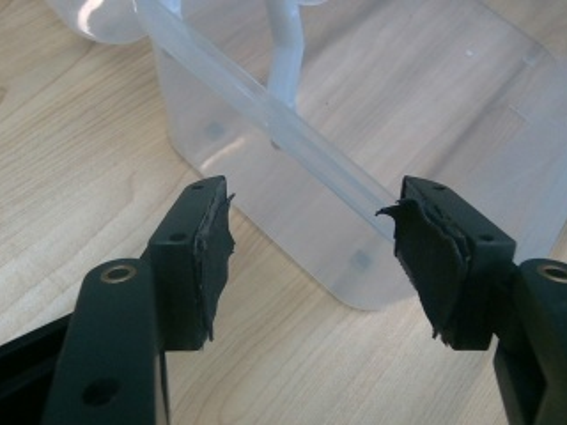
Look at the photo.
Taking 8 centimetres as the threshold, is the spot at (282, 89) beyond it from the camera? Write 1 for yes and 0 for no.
1
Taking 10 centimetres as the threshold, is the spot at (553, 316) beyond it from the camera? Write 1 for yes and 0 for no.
0
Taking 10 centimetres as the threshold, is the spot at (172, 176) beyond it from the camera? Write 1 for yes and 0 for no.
1
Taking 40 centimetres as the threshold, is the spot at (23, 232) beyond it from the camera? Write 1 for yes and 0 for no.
0
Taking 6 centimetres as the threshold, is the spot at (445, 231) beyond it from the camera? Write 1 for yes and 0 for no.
1
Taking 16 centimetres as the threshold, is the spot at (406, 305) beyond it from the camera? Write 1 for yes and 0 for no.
1
